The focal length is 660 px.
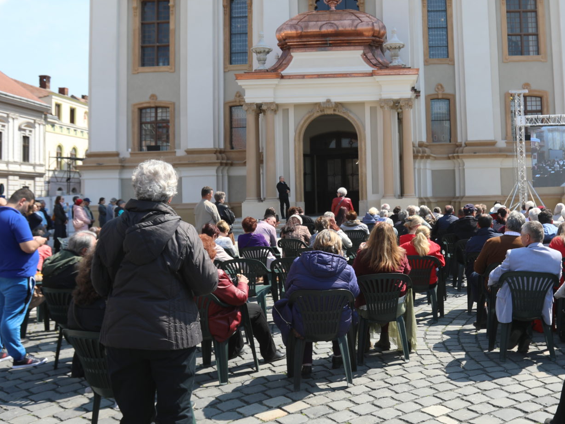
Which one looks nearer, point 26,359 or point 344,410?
point 344,410

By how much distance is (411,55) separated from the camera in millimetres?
21970

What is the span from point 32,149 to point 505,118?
39.2 metres

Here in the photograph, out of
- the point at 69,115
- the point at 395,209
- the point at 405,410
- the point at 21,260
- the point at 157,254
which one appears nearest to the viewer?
the point at 157,254

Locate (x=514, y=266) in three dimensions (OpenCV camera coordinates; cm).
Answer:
(237, 56, 648)

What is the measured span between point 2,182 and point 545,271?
4655 centimetres

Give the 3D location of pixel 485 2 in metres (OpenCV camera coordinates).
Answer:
(7.00, -7.21, 21.48)

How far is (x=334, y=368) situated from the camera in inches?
256

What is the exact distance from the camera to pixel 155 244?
12.1ft

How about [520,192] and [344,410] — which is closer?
[344,410]

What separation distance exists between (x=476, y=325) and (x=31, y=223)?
28.5 feet

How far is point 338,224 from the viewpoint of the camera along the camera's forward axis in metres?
12.8

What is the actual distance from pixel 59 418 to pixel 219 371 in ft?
4.29

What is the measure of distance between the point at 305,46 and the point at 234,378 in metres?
15.0

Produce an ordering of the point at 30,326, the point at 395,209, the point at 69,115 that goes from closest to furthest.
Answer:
1. the point at 30,326
2. the point at 395,209
3. the point at 69,115

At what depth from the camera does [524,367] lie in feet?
20.2

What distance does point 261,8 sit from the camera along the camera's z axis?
73.7ft

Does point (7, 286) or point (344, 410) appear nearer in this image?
point (344, 410)

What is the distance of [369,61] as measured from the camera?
18981 mm

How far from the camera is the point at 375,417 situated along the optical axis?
5.06 meters

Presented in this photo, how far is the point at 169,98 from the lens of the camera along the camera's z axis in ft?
78.9

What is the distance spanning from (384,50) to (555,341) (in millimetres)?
15132

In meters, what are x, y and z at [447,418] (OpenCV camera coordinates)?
(1.25, 1.55, 4.94)
